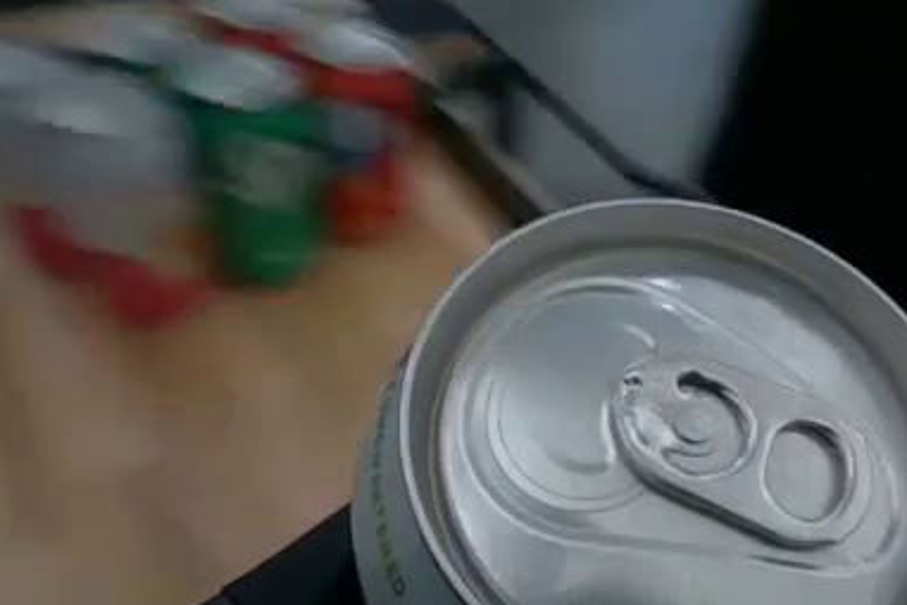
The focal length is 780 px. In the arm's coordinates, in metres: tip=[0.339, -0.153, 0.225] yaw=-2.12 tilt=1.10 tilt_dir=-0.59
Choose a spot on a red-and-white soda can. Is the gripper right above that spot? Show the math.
Red-and-white soda can: at (684, 472)
Where the gripper would land: (611, 527)
Gap right in the picture: about 0.000 m
Gap up in the picture: about -0.017 m (as if seen from straight overhead; perspective puts the point's pixel above the landing spot)
Picture right, in the arm's axes = (cos(yaw), sin(yaw)) = (cos(-2.12), sin(-2.12)) = (-0.522, -0.853)
Picture up, in the arm's axes = (-sin(yaw), cos(yaw)) = (0.853, -0.522)
Move = gap right * picture right + gap up * picture up = 0.000 * (-0.522, -0.853) + (-0.017) * (0.853, -0.522) = (-0.015, 0.009) m
Goal = tip + move = (0.339, -0.153) + (-0.015, 0.009) = (0.324, -0.144) m
Distance to move = sqrt((-0.015)^2 + 0.009^2) = 0.017 m
Lined up (within 0.02 m)? 0.017 < 0.02, so yes
